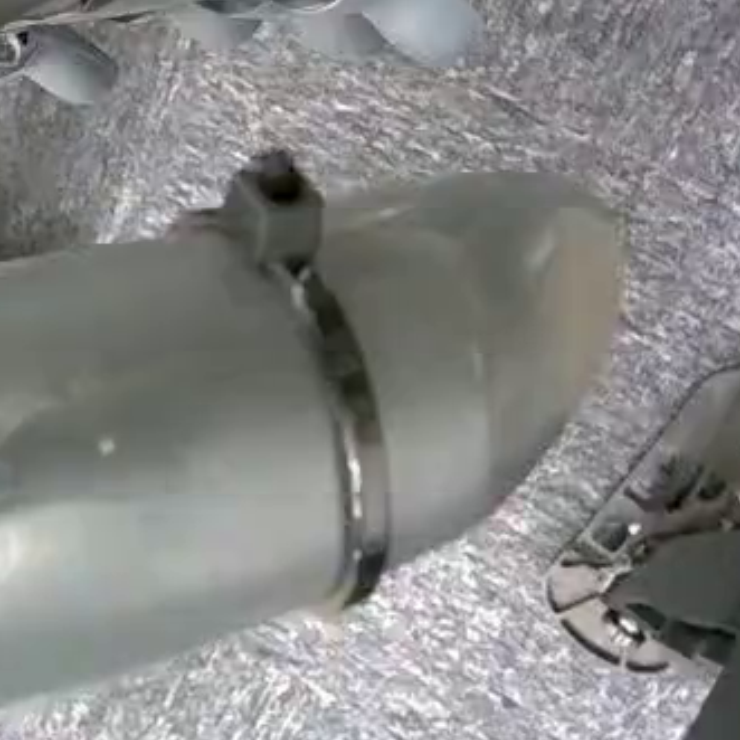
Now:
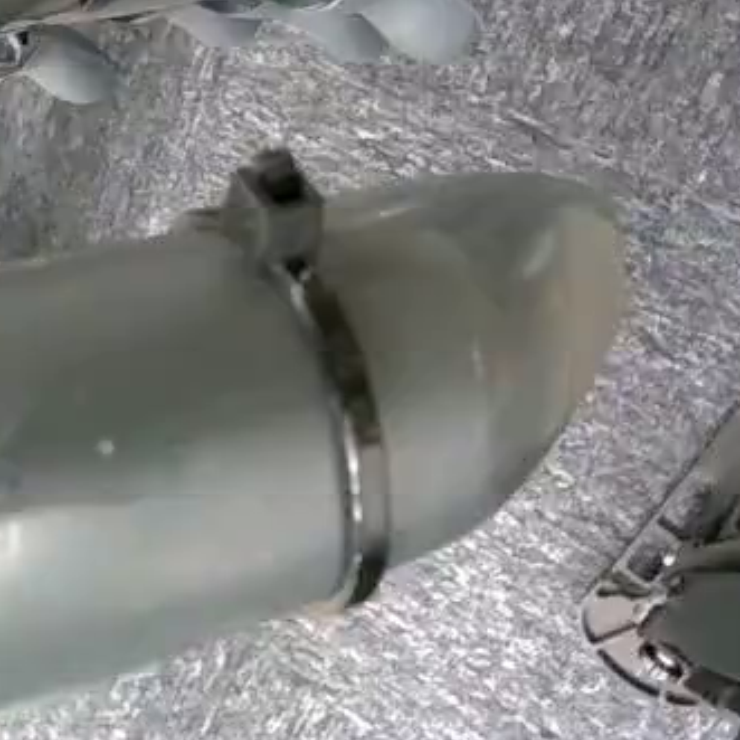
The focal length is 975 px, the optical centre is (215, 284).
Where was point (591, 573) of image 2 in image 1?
[556, 544]
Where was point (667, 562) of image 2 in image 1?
[632, 531]
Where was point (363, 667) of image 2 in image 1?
[327, 639]
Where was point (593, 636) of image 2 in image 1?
[557, 605]
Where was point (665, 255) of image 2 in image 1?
[636, 231]
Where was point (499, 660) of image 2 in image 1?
[463, 631]
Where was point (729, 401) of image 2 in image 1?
[695, 375]
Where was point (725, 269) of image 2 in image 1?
[694, 245]
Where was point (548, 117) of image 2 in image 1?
[525, 92]
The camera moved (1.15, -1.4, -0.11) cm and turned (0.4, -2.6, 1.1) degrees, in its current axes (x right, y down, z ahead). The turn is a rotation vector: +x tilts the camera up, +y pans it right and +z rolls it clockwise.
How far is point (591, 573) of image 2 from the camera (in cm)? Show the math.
Match in image 1: (556, 544)
Lens distortion: small
Corrected for the turn = (556, 544) rotated by (-0.4, 2.6, -1.1) degrees = (612, 549)
Shift in y = 549 - 573 = -24 px
Pixels from centre = 549 - 284 = 265 px
Depth = (focal length * move down - pixels from centre * move ahead) / shift = (975 * (-1.4) - 265 * (-0.11)) / (-24) = (-1365 - (-29.15)) / (-24) = -1335.85 / (-24) = 55.7 cm
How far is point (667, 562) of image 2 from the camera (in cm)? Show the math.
Match in image 1: (632, 531)
Lens distortion: small
Corrected for the turn = (632, 531) rotated by (-0.4, 2.6, -1.1) degrees = (691, 535)
Shift in y = 535 - 562 = -27 px
Pixels from centre = 535 - 284 = 251 px
Depth = (focal length * move down - pixels from centre * move ahead) / shift = (975 * (-1.4) - 251 * (-0.11)) / (-27) = (-1365 - (-27.61)) / (-27) = -1337.39 / (-27) = 49.5 cm
